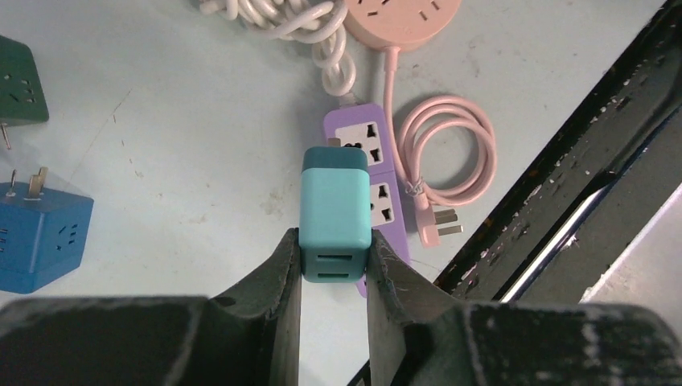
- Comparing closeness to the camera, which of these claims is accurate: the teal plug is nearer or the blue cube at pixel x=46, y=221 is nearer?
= the teal plug is nearer
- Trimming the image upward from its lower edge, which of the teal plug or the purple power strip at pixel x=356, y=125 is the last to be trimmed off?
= the purple power strip
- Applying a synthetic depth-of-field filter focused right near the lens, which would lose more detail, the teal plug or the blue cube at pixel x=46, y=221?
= the blue cube
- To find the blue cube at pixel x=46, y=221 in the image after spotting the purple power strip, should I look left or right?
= left
